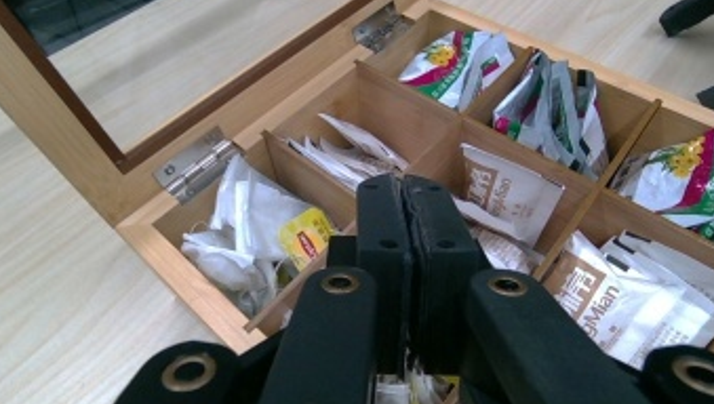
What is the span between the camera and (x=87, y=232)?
0.291 meters

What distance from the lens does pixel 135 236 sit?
19.7 centimetres

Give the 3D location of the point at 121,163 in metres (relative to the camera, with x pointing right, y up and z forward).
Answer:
(-0.102, 0.017, 0.197)

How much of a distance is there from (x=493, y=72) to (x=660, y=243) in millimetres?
124

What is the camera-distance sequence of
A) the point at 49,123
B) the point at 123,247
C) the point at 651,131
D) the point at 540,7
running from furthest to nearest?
the point at 540,7 > the point at 123,247 > the point at 651,131 > the point at 49,123

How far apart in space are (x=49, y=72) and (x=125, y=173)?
1.92 inches

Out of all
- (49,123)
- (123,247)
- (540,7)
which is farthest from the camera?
(540,7)

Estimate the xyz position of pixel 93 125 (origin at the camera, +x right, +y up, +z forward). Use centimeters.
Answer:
(-10.8, 3.2, 18.7)

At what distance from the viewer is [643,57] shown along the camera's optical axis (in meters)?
0.355

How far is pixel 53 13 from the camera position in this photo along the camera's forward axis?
0.189 meters

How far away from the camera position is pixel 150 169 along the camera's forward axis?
0.206m

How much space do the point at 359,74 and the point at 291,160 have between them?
0.071 meters

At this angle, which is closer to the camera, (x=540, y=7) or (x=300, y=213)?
(x=300, y=213)

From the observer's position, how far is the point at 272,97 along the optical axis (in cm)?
23.7

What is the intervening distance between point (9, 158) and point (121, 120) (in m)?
0.205

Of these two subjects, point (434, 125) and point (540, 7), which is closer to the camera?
point (434, 125)

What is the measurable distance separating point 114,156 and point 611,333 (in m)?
0.221

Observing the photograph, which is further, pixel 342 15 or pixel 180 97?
pixel 342 15

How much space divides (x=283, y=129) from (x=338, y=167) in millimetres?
35

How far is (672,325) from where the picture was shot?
0.190 metres

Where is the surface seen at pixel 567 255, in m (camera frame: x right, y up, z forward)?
(0.090, -0.023, 0.195)

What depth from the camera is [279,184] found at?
24.8 cm

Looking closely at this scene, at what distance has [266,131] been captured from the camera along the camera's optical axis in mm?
229
